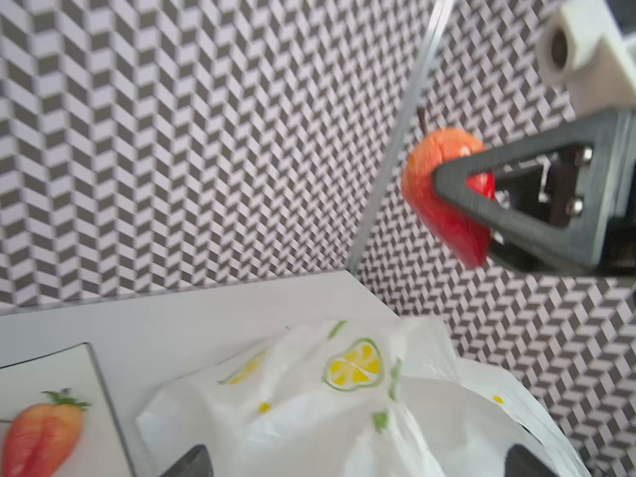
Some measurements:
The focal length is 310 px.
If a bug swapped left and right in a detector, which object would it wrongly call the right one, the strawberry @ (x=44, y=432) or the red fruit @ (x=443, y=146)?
The strawberry.
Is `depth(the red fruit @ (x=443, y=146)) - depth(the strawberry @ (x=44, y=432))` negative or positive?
Negative.
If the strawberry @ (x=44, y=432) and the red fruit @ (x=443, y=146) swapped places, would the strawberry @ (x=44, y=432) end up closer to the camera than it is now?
Yes.
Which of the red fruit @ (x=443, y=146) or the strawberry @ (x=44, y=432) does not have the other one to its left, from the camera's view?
The strawberry.
